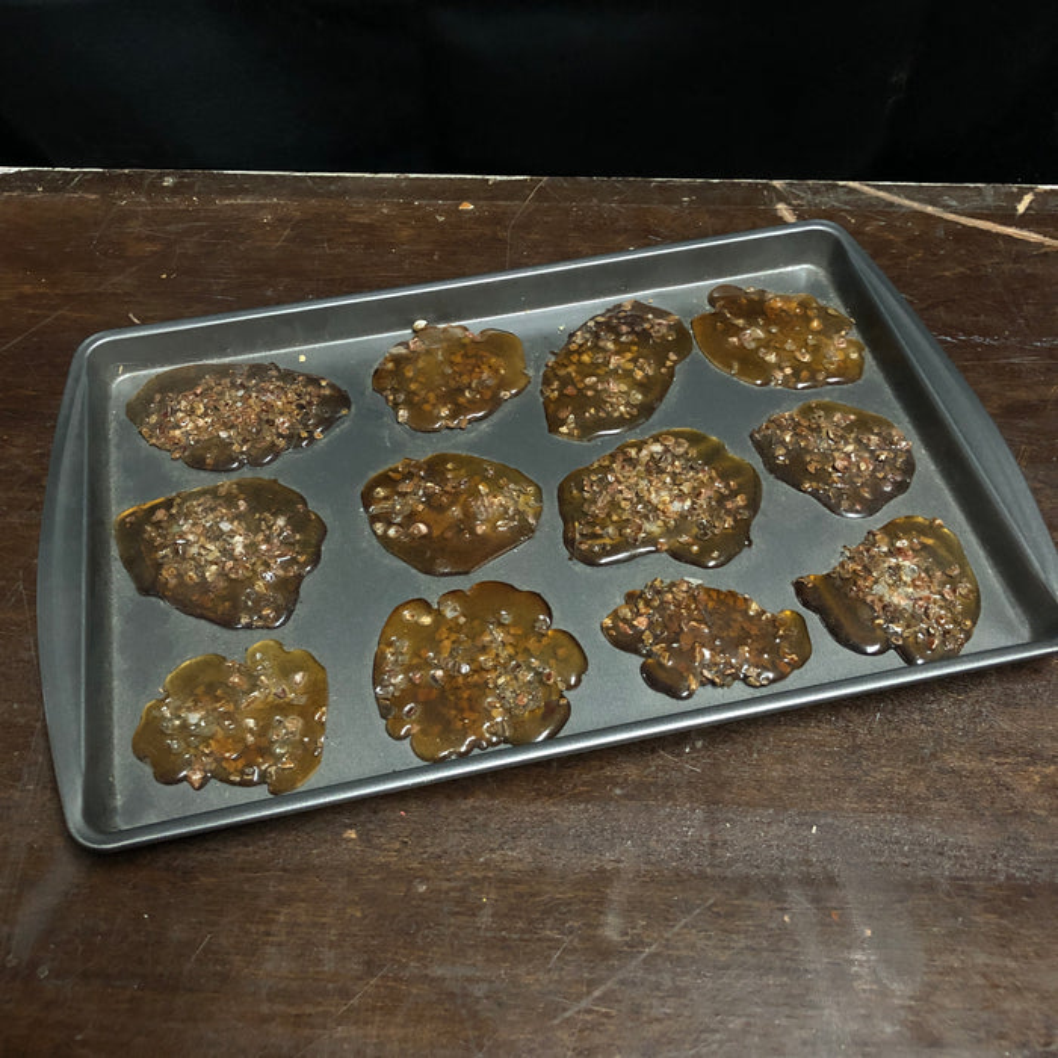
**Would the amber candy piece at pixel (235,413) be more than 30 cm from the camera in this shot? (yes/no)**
yes

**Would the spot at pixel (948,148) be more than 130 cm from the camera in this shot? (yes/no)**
no

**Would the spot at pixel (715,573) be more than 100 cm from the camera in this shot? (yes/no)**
no

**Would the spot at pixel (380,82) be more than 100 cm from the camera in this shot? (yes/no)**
no

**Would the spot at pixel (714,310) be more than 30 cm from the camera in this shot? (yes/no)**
yes

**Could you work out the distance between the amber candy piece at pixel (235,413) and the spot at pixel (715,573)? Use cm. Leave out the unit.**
21.3

